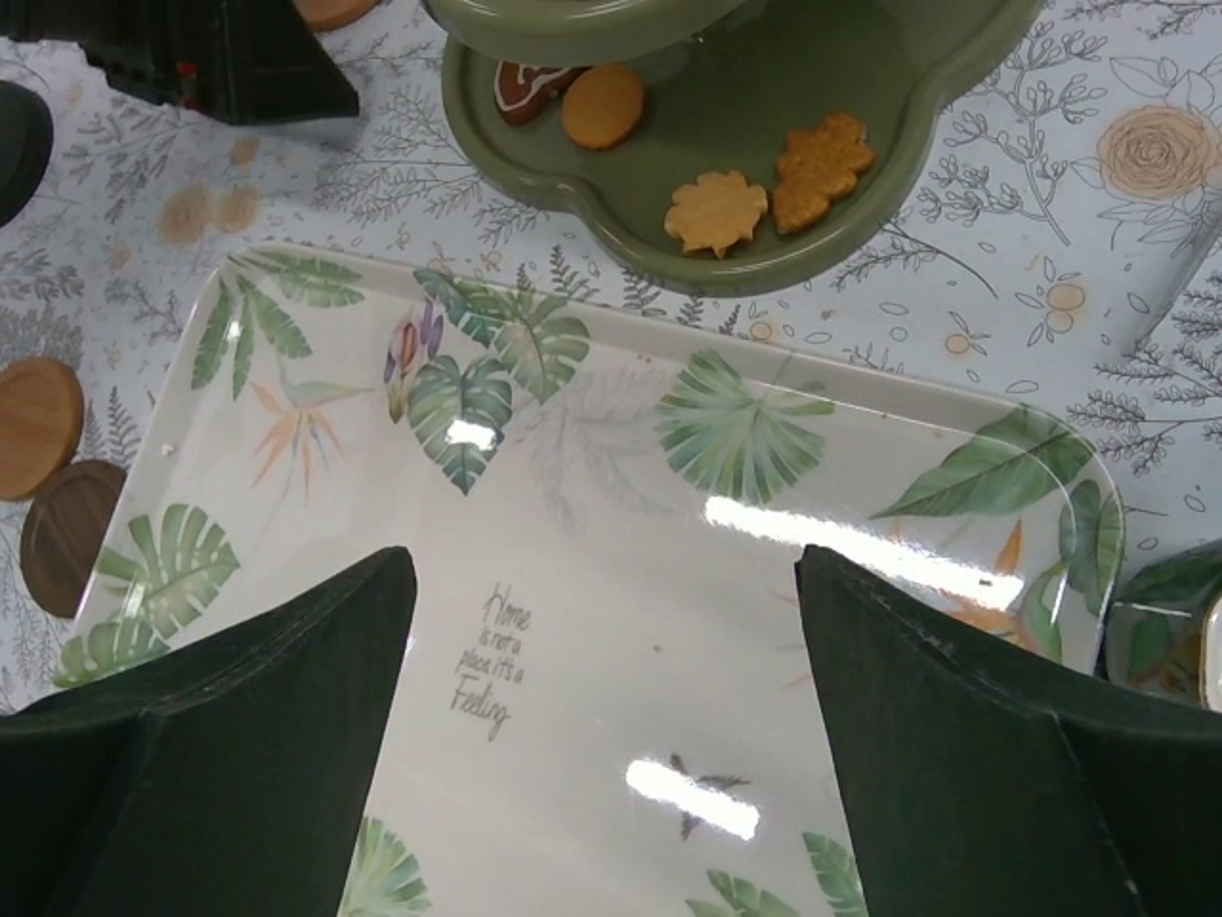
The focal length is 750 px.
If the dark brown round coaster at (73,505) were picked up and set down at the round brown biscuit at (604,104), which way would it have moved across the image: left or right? right
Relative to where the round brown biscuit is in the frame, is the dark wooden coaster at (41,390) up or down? down
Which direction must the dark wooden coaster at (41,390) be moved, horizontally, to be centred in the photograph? right
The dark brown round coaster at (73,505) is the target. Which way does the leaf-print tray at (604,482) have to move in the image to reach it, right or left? left
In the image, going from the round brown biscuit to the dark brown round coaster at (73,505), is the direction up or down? down
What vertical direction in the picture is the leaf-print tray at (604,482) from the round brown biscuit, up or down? down
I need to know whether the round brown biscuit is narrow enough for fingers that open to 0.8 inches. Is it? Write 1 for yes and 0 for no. 0
